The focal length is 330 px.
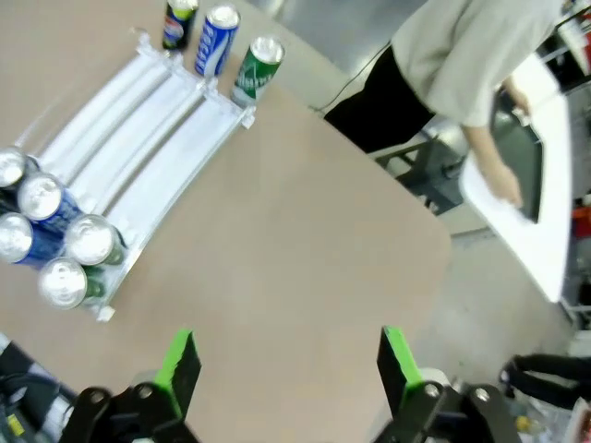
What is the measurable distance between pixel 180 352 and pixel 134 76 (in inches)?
19.77

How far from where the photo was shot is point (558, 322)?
232.0 cm

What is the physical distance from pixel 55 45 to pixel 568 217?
1524 millimetres

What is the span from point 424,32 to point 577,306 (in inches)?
123.98

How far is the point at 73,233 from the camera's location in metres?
0.28

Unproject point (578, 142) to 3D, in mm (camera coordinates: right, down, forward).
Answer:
(3102, -969, 2662)

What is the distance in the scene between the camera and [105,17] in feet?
1.49

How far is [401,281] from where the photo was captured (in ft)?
1.93

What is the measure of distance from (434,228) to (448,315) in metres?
1.40

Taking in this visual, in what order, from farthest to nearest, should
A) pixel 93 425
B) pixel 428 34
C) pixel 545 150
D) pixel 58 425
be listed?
pixel 545 150
pixel 428 34
pixel 58 425
pixel 93 425

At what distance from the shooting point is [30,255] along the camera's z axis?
10.53 inches

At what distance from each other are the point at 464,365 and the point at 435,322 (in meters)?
0.40

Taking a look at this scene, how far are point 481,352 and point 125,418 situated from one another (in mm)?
2307

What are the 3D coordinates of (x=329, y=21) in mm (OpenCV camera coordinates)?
(202, -1308, 1818)

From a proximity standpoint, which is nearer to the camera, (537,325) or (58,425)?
(58,425)

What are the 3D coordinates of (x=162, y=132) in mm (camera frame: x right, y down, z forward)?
(-202, -148, 466)

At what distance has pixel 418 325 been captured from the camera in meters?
0.59

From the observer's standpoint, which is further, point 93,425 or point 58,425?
point 58,425

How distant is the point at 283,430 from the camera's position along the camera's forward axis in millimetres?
464

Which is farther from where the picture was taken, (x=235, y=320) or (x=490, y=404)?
(x=235, y=320)

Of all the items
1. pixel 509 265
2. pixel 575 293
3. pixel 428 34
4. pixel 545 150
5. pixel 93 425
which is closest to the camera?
pixel 93 425

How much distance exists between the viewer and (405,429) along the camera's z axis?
7.6 centimetres

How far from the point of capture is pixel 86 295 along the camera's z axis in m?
0.29
